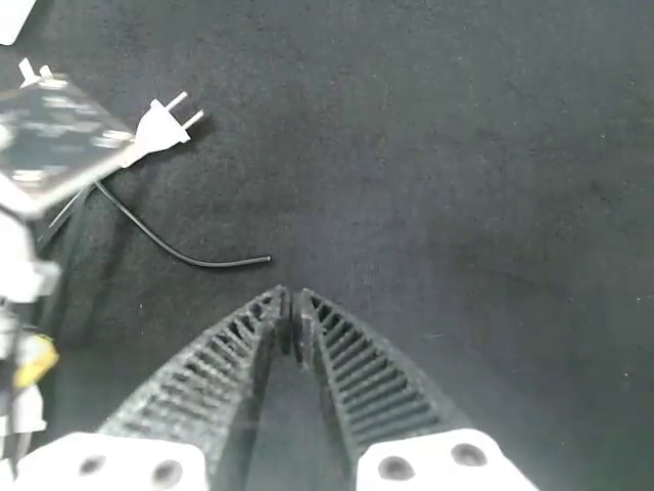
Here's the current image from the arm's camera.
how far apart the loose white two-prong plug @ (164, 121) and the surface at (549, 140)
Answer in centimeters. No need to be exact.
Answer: 21
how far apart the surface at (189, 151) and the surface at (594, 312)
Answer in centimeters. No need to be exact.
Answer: 22
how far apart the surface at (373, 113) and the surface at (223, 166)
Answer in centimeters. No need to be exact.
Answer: 9
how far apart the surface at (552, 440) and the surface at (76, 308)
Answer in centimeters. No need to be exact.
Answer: 24
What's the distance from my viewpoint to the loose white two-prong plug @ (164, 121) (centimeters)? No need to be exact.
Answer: 25
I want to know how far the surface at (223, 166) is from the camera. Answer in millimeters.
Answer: 247
